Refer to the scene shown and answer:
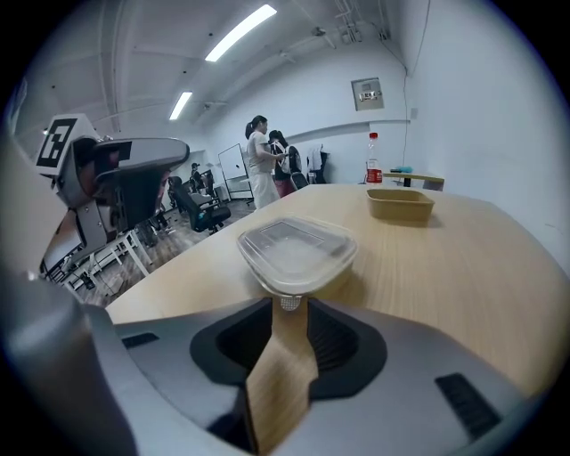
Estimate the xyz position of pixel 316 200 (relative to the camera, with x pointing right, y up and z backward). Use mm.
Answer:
(107, 112, -485)

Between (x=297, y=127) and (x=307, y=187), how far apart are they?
2.454 m

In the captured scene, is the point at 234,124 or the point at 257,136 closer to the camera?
the point at 257,136

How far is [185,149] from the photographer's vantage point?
0.116 meters

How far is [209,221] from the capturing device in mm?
1625

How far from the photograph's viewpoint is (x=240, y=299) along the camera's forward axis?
0.543 ft

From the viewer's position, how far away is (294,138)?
8.363 ft

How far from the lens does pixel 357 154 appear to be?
209.7 centimetres

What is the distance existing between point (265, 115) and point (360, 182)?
2.536 meters

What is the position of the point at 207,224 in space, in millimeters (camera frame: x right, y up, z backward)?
(-1077, 81, -1635)

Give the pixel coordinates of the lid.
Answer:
(296, 245)

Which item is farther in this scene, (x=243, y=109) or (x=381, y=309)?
(x=243, y=109)

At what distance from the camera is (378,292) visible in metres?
0.137

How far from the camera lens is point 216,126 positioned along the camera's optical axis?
331.6 centimetres

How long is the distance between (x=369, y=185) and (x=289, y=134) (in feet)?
9.061

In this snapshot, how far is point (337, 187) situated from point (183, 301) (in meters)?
0.708

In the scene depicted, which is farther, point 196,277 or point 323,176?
point 323,176

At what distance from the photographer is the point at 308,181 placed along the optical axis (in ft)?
8.840
